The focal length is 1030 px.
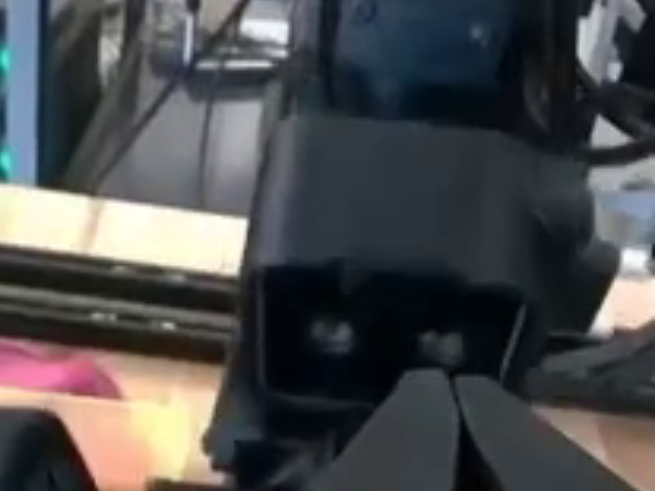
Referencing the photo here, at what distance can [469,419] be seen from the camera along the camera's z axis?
9.2 cm

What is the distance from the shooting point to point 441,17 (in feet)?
0.709

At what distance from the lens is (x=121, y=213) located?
0.759m

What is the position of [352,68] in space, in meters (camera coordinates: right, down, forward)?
(0.006, -0.039, 0.225)

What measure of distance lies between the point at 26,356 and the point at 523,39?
0.455 m

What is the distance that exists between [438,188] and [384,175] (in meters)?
0.010

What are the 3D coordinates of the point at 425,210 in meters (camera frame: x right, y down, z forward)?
(0.017, -0.006, 0.180)

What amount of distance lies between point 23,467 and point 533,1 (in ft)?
0.455

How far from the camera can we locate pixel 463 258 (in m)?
0.177

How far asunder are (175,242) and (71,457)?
534 millimetres

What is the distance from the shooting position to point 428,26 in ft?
0.714

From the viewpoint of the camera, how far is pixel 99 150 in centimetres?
230.3

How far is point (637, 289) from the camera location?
2.536 ft

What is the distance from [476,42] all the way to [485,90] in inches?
0.44

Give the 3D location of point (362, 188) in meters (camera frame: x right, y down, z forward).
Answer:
(0.006, -0.010, 0.183)

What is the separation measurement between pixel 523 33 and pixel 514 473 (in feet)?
0.506

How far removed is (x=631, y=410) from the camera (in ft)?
2.132

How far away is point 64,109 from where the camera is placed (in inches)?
81.27
